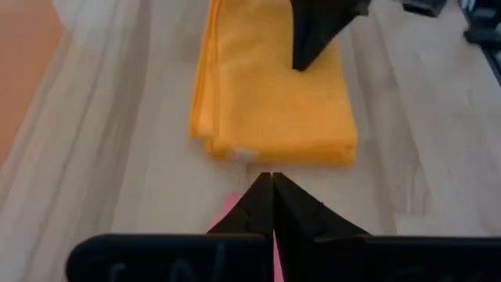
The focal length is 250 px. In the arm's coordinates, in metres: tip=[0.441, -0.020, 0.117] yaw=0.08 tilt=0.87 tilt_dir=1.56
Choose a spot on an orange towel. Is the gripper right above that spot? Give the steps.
Orange towel: pixel (272, 110)
Going straight down, the gripper lands at: (251, 234)
Offset right in the picture ≈ 0.016 m
Offset up in the picture ≈ 0.102 m
Picture right, in the arm's axes = (cos(yaw), sin(yaw)) = (cos(0.08), sin(0.08)) = (0.997, 0.080)
Picture up, in the arm's axes = (-sin(yaw), cos(yaw)) = (-0.080, 0.997)
Move = offset right × picture right + offset up × picture up = 0.016 × (0.997, 0.080) + 0.102 × (-0.080, 0.997) = (0.008, 0.103) m
Goal = tip + move = (0.441, -0.020) + (0.008, 0.103) = (0.449, 0.083) m
Distance to move = √(0.008² + 0.103²) = 0.103 m
Lined up (within 0.02 m)? 0.103 ≥ 0.02, so no
